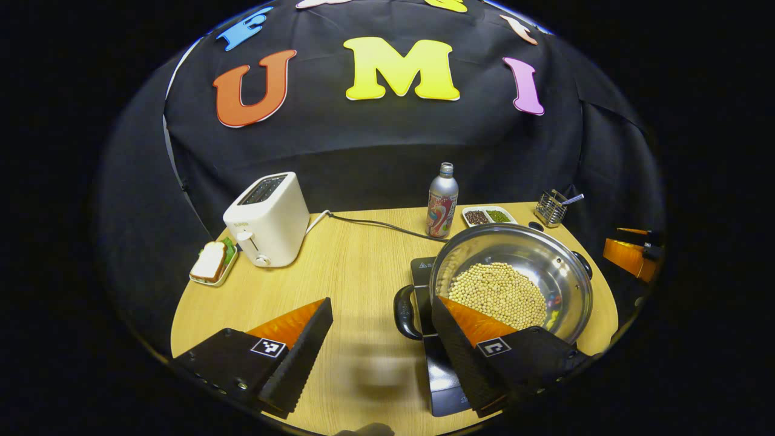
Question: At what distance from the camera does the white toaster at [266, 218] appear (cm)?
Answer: 28 centimetres

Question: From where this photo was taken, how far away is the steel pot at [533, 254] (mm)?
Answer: 264 millimetres

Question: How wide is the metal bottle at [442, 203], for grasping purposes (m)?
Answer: 0.06 metres

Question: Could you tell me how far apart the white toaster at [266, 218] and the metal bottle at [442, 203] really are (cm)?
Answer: 32 centimetres

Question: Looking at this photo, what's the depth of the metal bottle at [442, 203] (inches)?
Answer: 14 inches

